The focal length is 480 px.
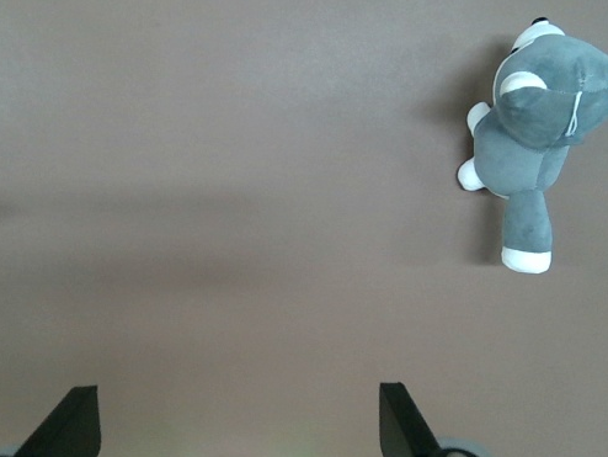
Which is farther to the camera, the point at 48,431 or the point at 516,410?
the point at 516,410

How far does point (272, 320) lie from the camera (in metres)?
0.673

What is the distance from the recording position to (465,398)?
717 mm

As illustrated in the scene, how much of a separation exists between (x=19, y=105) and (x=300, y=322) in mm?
474

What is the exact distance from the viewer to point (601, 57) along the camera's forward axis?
483mm

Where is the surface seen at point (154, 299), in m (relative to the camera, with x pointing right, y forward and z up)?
(-0.209, 0.654, -0.100)

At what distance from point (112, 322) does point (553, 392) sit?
25.41 inches

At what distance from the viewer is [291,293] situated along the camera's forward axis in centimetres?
66.6

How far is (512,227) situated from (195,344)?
17.49 inches

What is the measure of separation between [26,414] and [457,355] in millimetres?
637

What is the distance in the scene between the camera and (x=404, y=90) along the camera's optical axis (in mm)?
615

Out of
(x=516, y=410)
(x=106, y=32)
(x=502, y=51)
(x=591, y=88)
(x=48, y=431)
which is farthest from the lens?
(x=516, y=410)

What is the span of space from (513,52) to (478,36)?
10.3 cm

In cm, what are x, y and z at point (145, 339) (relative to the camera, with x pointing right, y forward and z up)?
(-22.6, 66.6, -15.8)

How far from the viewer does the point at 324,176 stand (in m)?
0.634

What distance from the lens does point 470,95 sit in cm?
62.2

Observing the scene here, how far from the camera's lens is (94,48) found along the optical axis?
1.893 ft

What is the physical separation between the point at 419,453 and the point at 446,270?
1.907 ft

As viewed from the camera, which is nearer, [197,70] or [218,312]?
[197,70]

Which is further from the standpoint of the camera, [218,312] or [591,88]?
[218,312]

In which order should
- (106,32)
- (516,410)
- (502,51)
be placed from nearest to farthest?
(106,32) → (502,51) → (516,410)

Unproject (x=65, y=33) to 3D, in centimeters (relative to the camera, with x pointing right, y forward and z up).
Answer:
(-29.9, 57.0, 24.5)

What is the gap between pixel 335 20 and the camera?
59.0cm
